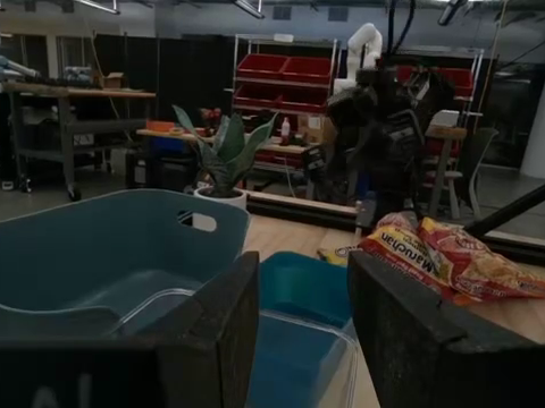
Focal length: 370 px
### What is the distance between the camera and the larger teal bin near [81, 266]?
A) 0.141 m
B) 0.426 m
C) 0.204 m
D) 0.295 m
B) 0.426 m

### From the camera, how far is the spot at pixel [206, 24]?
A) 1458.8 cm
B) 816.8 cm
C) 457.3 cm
C) 457.3 cm

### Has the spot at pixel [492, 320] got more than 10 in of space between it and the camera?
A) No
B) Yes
B) Yes

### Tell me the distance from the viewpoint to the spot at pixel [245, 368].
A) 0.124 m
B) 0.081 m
B) 0.081 m

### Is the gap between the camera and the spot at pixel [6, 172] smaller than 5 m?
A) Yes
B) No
A) Yes

